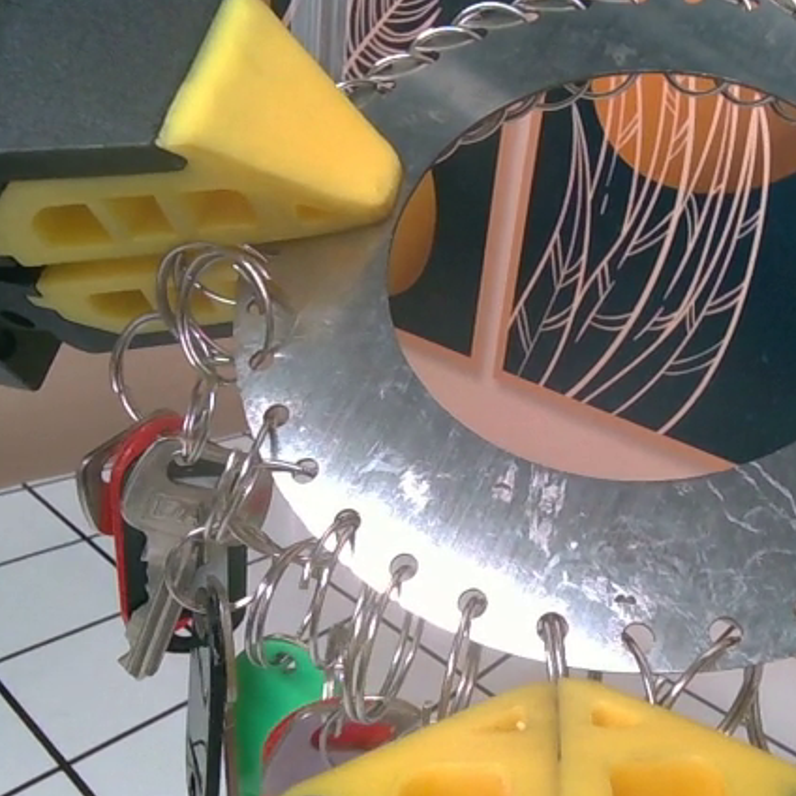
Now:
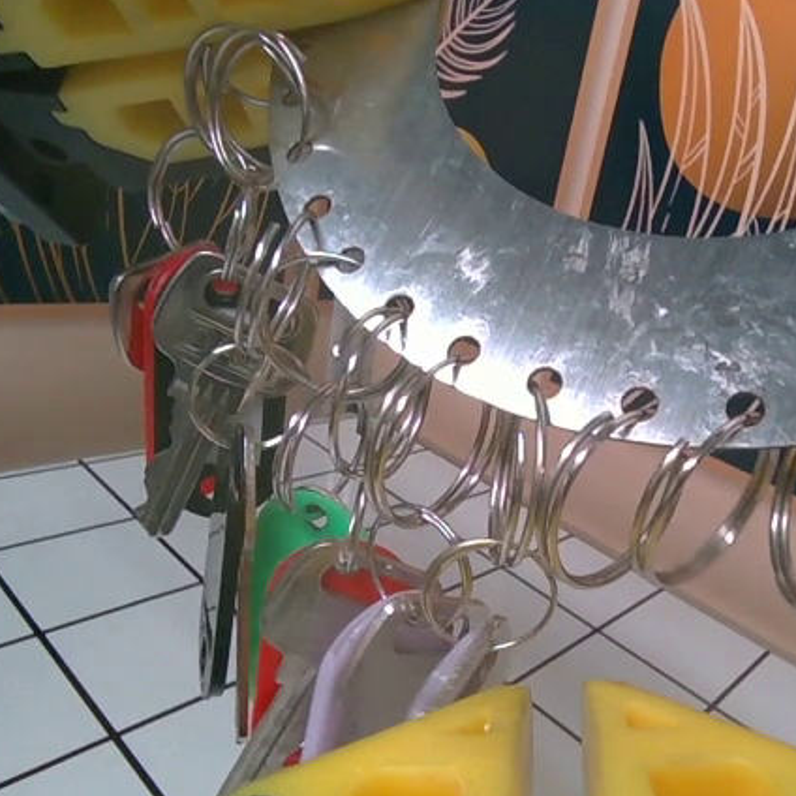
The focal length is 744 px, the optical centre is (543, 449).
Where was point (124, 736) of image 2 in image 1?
[76, 766]
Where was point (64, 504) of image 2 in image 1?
[8, 530]
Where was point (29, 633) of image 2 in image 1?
out of view
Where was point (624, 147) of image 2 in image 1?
[558, 133]
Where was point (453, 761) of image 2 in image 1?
on the gripper
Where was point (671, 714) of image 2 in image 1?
on the gripper
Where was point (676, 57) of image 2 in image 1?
hidden
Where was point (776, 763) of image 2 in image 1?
on the gripper
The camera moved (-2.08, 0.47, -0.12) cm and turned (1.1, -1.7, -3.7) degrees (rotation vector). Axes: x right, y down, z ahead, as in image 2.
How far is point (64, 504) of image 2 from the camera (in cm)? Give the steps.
Same point in image 1: (8, 530)
Lens distortion: small
Corrected for the turn = (8, 530) rotated by (-1.1, 1.7, 3.7) degrees = (35, 509)
Disparity in x = 35 − 64 = -29 px
Pixels from centre = 35 − 543 = -508 px
Depth = (focal length × move right − pixels from centre × move ahead) ÷ disparity = (744 × (-2.08) − (-508) × (-0.12)) ÷ (-29) = (-1547.52 − 60.96) ÷ (-29) = -1608.48 ÷ (-29) = 55.5 cm
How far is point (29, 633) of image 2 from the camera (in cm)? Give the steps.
Same point in image 1: out of view, so can't triangulate
Estimated depth ≈ 43.0 cm
